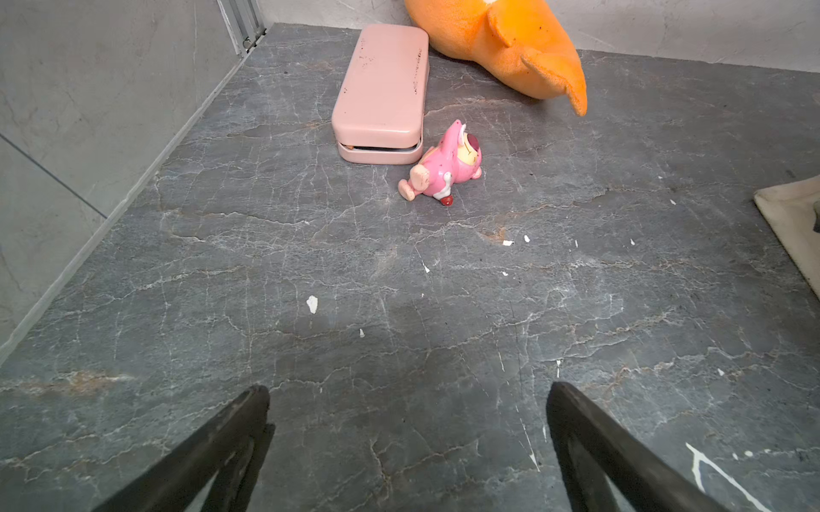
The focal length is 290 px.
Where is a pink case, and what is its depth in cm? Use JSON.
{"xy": [377, 120], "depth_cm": 20.9}
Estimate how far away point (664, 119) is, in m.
0.27
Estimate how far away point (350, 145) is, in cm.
21.0
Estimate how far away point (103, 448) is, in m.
0.13
